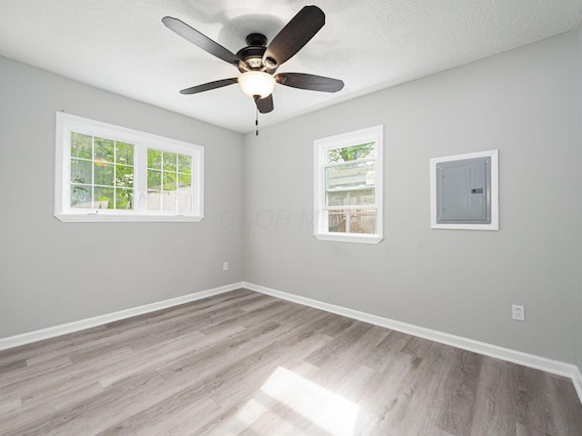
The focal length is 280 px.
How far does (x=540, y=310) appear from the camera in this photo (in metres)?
2.22

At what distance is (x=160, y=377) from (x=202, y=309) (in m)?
1.45

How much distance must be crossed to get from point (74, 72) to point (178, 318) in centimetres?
274

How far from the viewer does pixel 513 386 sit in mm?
1983

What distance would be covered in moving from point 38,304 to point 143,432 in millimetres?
1930

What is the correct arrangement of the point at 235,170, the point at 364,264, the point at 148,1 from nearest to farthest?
the point at 148,1 → the point at 364,264 → the point at 235,170

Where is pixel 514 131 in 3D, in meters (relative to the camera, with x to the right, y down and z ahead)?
(1.82, -0.70, 2.31)

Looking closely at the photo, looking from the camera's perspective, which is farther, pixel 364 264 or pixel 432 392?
pixel 364 264

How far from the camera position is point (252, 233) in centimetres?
446

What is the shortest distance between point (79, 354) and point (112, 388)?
28.4 inches

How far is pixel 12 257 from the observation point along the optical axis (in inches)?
95.5

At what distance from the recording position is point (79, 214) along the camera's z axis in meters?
2.82

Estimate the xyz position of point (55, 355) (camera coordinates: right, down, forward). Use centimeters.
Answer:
(-199, 117, 230)

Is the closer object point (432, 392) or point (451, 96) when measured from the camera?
point (432, 392)

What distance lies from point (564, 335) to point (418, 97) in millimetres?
2324

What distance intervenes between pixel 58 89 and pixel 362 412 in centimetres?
379

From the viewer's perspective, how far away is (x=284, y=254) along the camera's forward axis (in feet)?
13.2

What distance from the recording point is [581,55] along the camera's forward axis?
202 cm

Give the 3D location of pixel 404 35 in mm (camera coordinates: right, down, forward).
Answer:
(865, -1402, 2151)

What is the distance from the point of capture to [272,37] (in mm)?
2155

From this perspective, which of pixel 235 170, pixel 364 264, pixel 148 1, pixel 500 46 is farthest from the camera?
pixel 235 170

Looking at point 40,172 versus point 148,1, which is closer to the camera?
point 148,1

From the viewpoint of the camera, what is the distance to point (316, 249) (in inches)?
144
